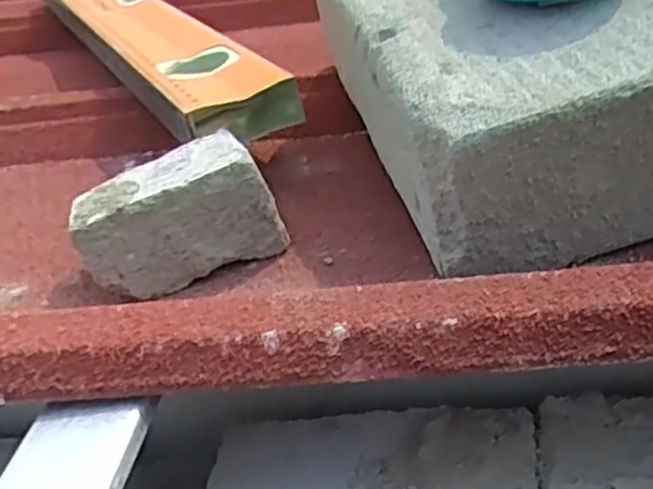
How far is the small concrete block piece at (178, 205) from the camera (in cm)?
31.8
